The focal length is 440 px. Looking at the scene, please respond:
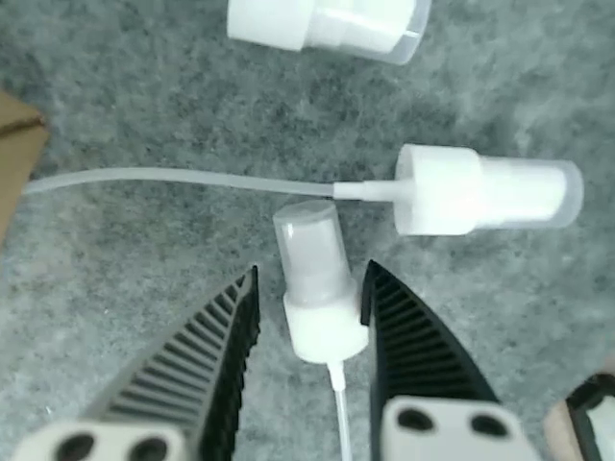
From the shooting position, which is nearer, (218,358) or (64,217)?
(218,358)

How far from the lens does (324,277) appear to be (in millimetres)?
124

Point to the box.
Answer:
(20, 144)

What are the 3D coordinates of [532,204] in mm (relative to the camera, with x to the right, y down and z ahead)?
(65, -7, 120)

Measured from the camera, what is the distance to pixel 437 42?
0.121m

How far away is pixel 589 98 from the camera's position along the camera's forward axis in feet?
0.421

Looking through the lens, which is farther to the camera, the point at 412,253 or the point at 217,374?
the point at 412,253

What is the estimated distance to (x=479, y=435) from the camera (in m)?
0.070

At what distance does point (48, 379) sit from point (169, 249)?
68mm

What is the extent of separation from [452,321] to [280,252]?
0.209ft

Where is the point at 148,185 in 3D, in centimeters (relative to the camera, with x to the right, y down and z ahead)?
(-4.4, -1.3, 12.8)

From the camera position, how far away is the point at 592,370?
159 mm

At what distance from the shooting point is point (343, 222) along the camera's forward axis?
0.136 m

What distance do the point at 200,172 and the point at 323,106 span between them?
0.041 meters

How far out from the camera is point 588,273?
0.142m

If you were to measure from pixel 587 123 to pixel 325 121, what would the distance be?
0.259ft

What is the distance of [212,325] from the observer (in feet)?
0.343
